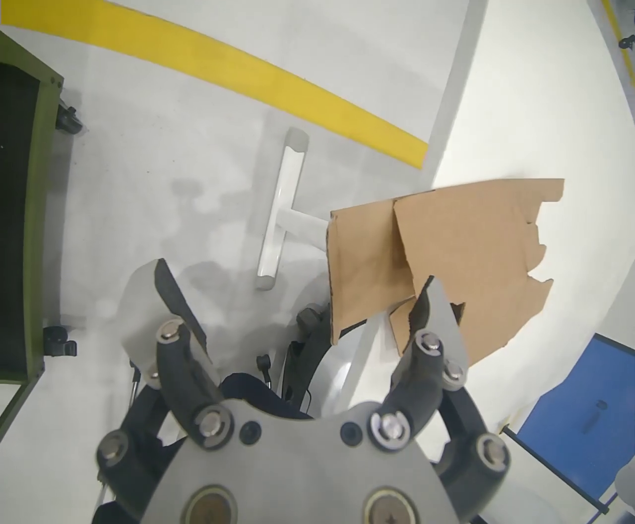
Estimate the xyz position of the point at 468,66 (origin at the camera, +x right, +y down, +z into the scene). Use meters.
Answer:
(0.104, -0.126, 0.138)

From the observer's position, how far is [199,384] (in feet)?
0.231

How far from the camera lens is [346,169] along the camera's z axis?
797 mm

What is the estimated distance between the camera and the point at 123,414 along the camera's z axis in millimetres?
762

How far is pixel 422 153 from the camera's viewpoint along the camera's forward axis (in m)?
0.910

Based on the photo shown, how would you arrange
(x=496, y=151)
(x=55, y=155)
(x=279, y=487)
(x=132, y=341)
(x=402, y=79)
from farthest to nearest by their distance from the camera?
(x=402, y=79) → (x=55, y=155) → (x=496, y=151) → (x=132, y=341) → (x=279, y=487)

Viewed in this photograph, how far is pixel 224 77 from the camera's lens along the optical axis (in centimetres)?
58.0

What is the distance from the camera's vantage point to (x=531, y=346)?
1.200 ft

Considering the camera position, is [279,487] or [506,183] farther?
[506,183]

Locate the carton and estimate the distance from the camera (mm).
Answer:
(461, 248), 160 mm

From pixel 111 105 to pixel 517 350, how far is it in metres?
0.929

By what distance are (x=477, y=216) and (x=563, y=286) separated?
34.0 cm

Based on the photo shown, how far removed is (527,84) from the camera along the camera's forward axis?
0.162 meters

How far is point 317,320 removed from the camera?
84.2 centimetres

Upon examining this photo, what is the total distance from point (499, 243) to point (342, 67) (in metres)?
0.770

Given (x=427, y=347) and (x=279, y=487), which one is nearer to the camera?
(x=279, y=487)

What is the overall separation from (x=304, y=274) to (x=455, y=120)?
0.746 m

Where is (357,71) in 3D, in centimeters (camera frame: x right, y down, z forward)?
(16.6, -60.0, 70.5)
